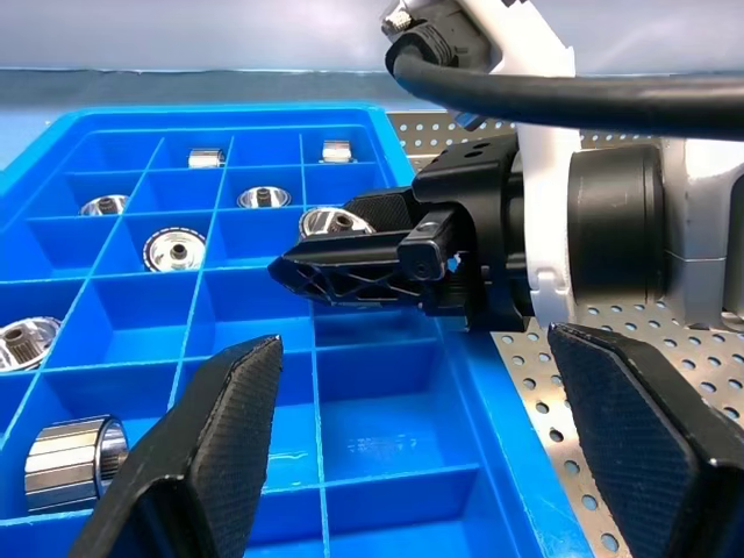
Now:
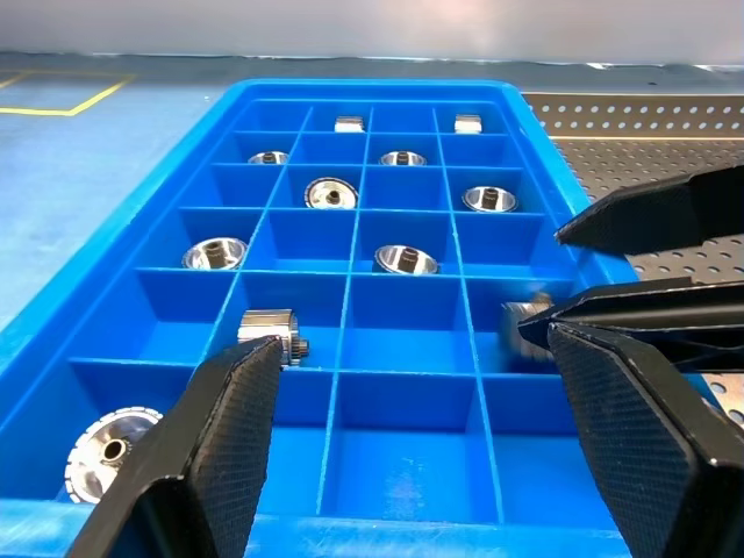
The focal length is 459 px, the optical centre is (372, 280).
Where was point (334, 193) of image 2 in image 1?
[178, 247]
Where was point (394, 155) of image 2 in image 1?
[254, 192]
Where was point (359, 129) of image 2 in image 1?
[216, 163]
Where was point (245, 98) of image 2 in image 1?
[79, 131]
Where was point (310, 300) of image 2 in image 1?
[139, 393]
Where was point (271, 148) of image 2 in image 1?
[110, 191]
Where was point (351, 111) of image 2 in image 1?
[208, 141]
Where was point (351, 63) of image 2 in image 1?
[223, 77]
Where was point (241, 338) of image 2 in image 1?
[30, 473]
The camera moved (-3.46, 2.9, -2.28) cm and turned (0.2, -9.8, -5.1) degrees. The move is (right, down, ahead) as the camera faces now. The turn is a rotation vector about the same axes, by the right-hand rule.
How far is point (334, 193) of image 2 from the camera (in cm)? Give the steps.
In image 1: (178, 247)
Lens distortion: small
Without the rotation = (178, 247) rotated by (-0.2, 9.8, 5.1) degrees = (268, 238)
Disparity in x = 268 − 334 = -66 px
Pixels from centre = 268 − 372 = -104 px
Depth = (focal length × move right − pixels from centre × move ahead) ÷ disparity = (459 × (-3.46) − (-104) × (-2.28)) ÷ (-66) = (-1588.14 − 237.12) ÷ (-66) = -1825.26 ÷ (-66) = 27.7 cm
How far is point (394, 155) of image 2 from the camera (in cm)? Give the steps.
In image 1: (254, 192)
Lens distortion: small
Without the rotation = (254, 192) rotated by (-0.2, 9.8, 5.1) degrees = (343, 190)
Disparity in x = 343 − 394 = -51 px
Pixels from centre = 343 − 372 = -29 px
Depth = (focal length × move right − pixels from centre × move ahead) ÷ disparity = (459 × (-3.46) − (-29) × (-2.28)) ÷ (-51) = (-1588.14 − 66.12) ÷ (-51) = -1654.26 ÷ (-51) = 32.4 cm
